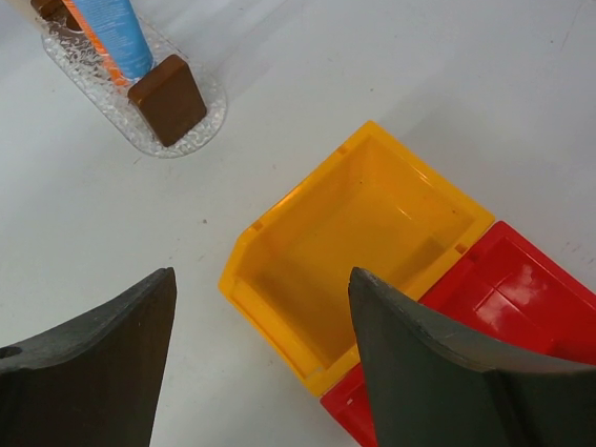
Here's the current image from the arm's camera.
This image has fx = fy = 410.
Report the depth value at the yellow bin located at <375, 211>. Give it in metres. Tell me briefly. Somewhere near 0.377 m.
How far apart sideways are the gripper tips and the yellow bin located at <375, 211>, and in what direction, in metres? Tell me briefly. Approximately 0.103 m to the right.
